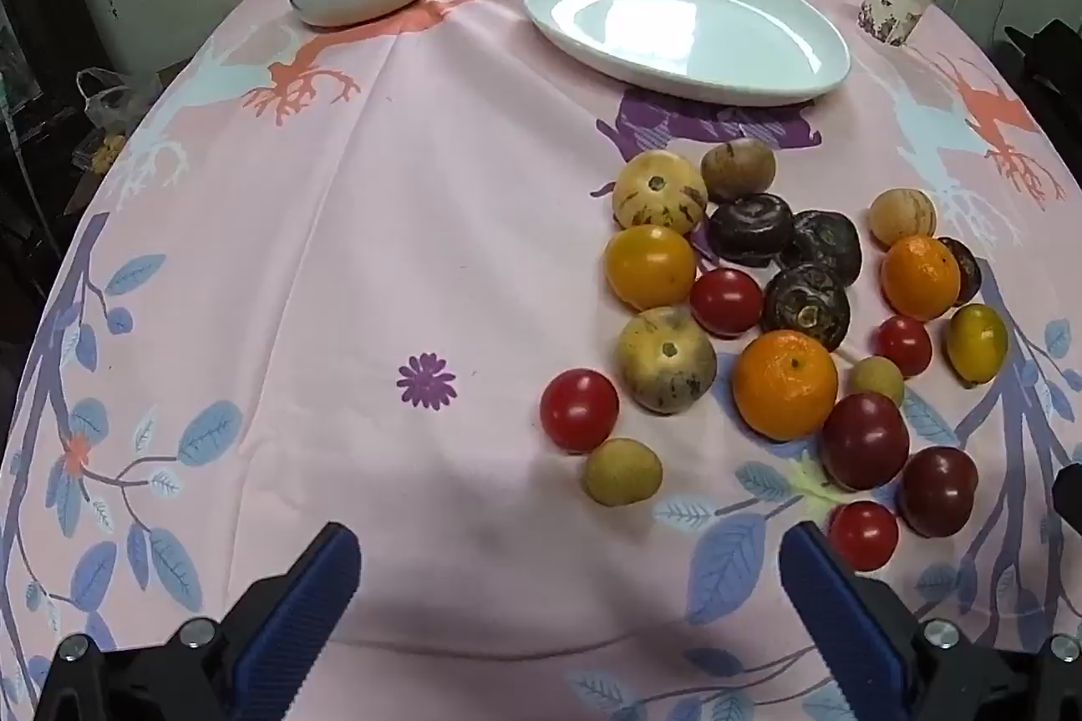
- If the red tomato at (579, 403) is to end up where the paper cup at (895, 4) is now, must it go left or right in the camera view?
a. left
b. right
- b. right
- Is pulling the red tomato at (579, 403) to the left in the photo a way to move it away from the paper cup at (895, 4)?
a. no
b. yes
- b. yes
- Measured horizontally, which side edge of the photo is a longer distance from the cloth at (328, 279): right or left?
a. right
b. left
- a. right
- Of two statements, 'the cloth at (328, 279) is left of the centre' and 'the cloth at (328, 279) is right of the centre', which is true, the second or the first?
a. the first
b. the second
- a. the first
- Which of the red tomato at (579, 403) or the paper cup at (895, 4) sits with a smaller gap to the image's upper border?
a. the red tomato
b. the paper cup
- b. the paper cup
